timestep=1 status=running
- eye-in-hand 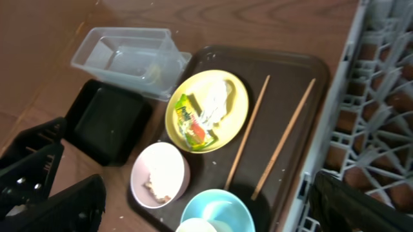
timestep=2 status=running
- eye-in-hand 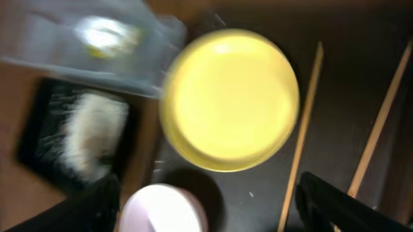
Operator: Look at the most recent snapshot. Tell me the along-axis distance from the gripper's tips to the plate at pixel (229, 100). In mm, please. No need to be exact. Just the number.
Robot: 200
